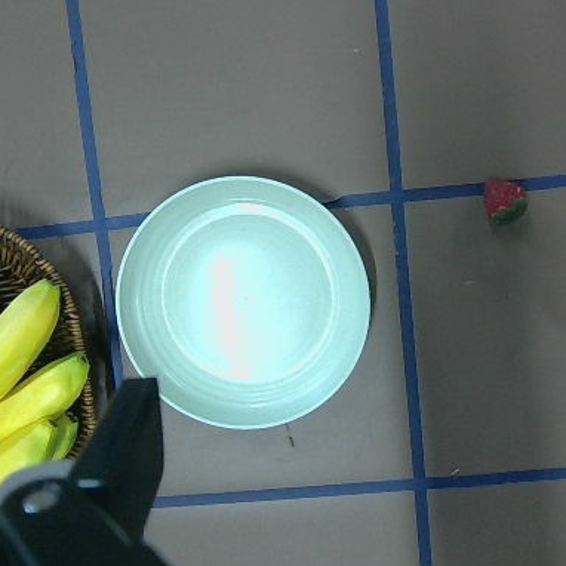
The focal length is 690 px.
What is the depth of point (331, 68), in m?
0.537
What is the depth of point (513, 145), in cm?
54.0
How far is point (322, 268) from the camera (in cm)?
54.5
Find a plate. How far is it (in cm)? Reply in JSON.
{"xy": [242, 283], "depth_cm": 55.0}
